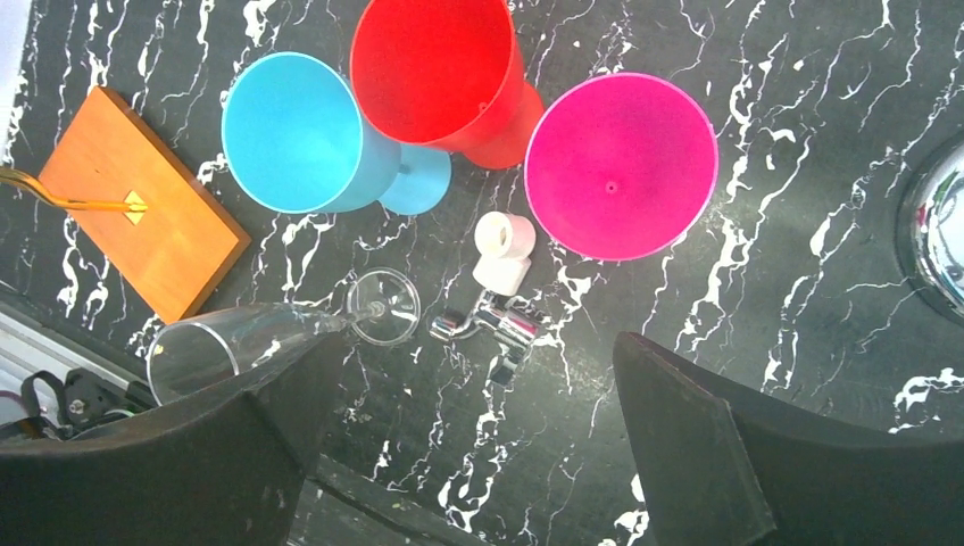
In the image, the sideways direction toward the blue cup near (x=313, y=164) for the gripper is left.
The correct sideways move for the gripper to line up with the pink bowl near (x=621, y=156) is to the right.
If the red cup near (x=447, y=97) were picked up and set down at the pink bowl near (x=621, y=156), it would have traveled across the image to the right.
